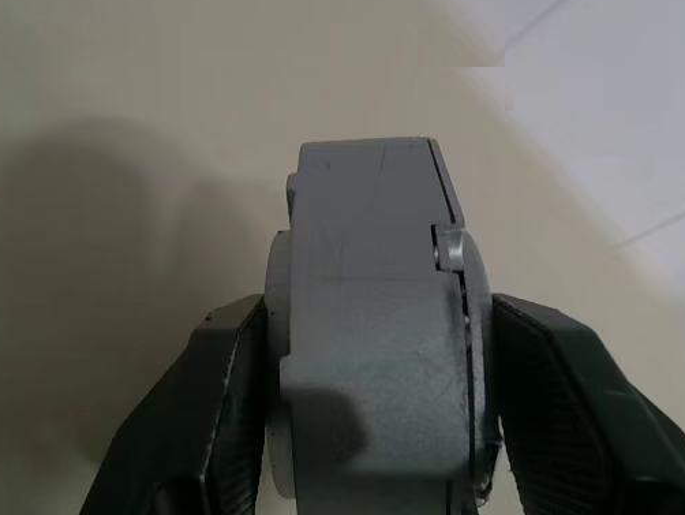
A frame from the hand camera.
**Question:** Say how far the point at column 425, row 264 is from the lid at column 467, row 347. Use a full sentence.
**Answer:** distance from the point at column 425, row 264 to the lid at column 467, row 347 is roughly 15 mm

**Question:** What's the z-distance of the point at column 457, row 436 from the camera? Use a full sentence.
**Answer:** The depth of the point at column 457, row 436 is 74 mm.

**Question:** When you look at this photo, can you tell me which of the two, the point at column 617, row 373 or the point at column 370, row 232, is positioned farther away from the camera that took it? Use a full sentence.
**Answer:** Of the point at column 617, row 373 and the point at column 370, row 232, the one farther from the camera is the point at column 370, row 232.

**Question:** Tell me the distance from the viewpoint to the lid at column 467, row 347. Use a full sentence.
**Answer:** By my estimate, the lid at column 467, row 347 is 79 mm from the camera.

**Question:** Tell me if the point at column 497, row 433 is nearer to the camera than 37 mm. Answer yes or no.
**Answer:** No.

**Question:** What's the depth to the point at column 228, row 506? Use a full sentence.
**Answer:** By my estimate, the point at column 228, row 506 is 69 mm from the camera.

